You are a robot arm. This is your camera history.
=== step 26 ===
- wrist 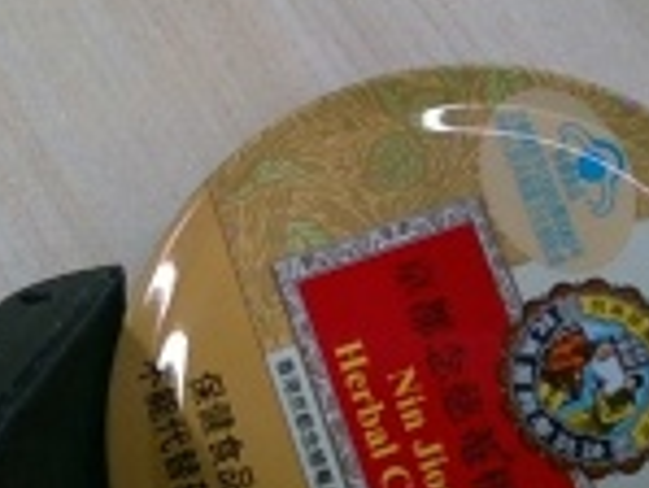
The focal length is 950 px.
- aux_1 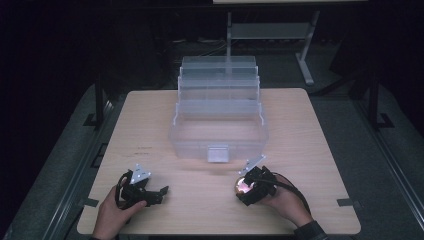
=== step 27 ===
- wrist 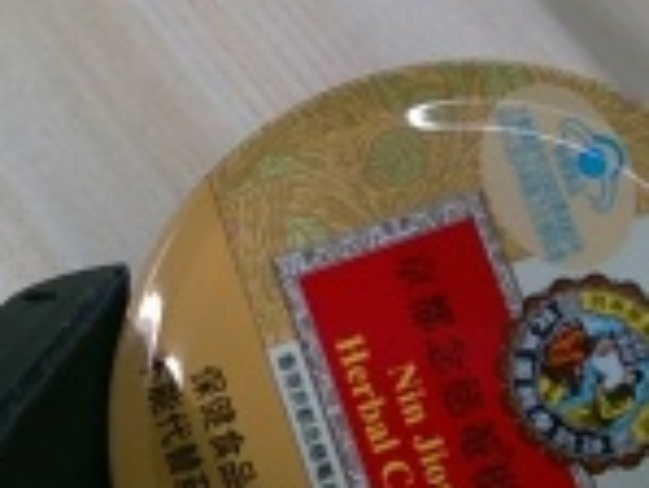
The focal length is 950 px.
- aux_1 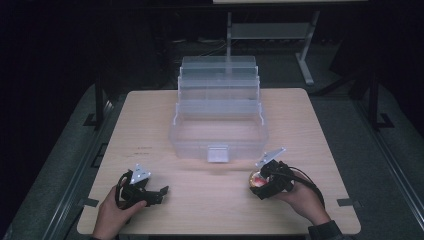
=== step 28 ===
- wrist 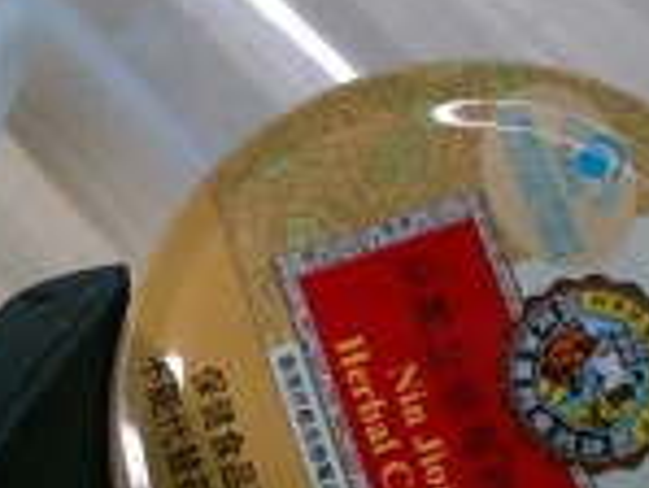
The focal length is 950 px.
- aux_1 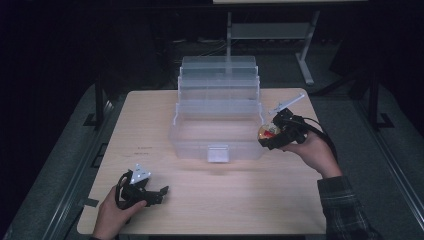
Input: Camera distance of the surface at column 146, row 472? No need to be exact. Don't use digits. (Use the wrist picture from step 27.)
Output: seven centimetres
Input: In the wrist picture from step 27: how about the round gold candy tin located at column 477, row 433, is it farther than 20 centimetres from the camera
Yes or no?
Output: no
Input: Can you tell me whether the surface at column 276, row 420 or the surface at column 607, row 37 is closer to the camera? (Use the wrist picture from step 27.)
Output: the surface at column 276, row 420
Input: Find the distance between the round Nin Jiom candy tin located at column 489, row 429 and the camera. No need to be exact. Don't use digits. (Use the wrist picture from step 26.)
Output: seven centimetres
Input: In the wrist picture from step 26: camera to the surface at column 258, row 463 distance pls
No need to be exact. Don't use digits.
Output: seven centimetres
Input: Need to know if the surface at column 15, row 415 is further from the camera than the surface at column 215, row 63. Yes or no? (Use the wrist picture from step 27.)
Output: no
